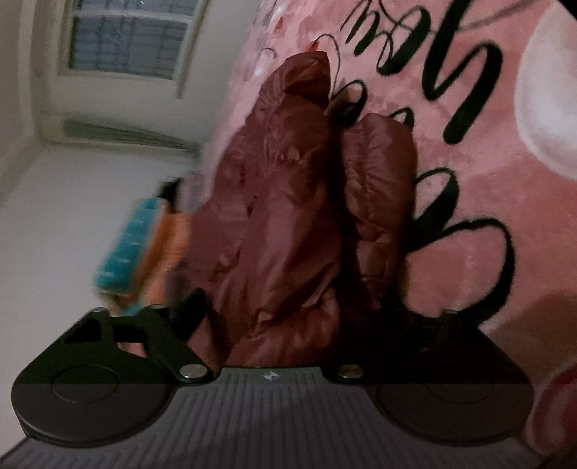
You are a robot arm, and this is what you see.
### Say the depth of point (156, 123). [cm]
248.3 centimetres from the camera.

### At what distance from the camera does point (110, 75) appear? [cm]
193.1 centimetres or so.

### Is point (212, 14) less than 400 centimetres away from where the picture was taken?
yep

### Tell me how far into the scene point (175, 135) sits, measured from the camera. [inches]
103.4 inches.

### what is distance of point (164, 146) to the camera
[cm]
It's about 264.0 centimetres away.

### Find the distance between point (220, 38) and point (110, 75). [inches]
Roughly 47.9 inches.

